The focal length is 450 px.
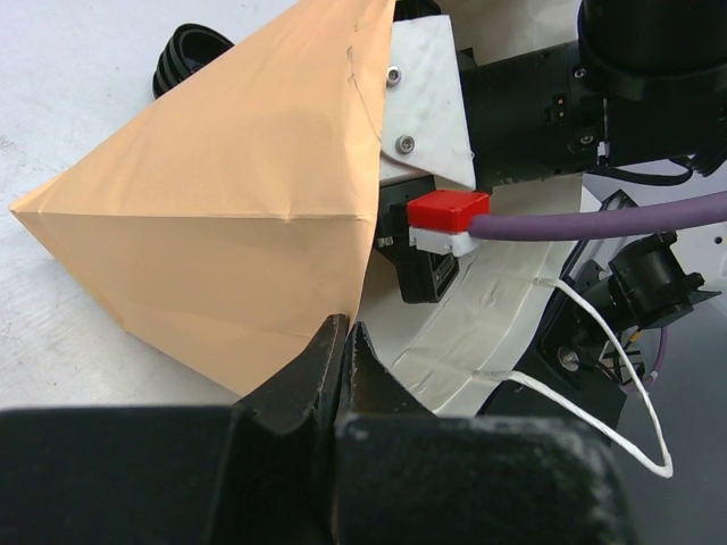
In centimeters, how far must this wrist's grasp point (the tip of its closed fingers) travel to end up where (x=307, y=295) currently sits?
1.7

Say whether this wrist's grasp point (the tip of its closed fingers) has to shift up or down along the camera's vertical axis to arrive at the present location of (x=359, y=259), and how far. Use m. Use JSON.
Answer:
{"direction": "up", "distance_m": 0.022}

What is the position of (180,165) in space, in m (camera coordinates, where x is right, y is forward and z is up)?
(-0.070, 0.172, 0.044)

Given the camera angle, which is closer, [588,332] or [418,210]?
[418,210]

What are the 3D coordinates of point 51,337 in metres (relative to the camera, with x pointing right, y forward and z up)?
(-0.218, 0.311, -0.042)

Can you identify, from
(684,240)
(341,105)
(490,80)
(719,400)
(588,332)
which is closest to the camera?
(341,105)

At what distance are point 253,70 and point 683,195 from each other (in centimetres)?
75.6

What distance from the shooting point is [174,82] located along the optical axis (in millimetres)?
402

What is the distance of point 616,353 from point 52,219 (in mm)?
581

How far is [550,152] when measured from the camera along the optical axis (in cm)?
18.3

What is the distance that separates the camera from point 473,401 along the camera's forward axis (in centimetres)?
21.5

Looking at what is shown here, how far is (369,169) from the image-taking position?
0.123 m

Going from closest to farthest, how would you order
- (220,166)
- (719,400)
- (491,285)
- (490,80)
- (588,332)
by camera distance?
(220,166)
(490,80)
(491,285)
(588,332)
(719,400)

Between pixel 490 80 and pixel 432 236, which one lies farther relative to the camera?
pixel 490 80

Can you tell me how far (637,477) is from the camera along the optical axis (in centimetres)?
47.3

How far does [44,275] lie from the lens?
328 millimetres

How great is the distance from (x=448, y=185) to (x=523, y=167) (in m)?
0.069

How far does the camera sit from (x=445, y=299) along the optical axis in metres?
0.254

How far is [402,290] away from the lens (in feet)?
0.699

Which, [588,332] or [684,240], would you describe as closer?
[684,240]

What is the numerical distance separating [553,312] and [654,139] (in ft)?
1.322

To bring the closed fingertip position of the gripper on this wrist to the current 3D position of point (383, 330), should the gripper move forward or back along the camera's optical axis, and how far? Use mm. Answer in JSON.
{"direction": "forward", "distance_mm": 104}

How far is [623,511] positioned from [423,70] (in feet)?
0.414

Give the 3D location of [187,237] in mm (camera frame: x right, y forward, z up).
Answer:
(-67, 172, 15)

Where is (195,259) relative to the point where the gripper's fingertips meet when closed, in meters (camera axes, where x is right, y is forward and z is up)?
(-0.061, 0.029, 0.024)

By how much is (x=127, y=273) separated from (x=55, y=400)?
0.464 feet

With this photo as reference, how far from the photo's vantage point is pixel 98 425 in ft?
0.108
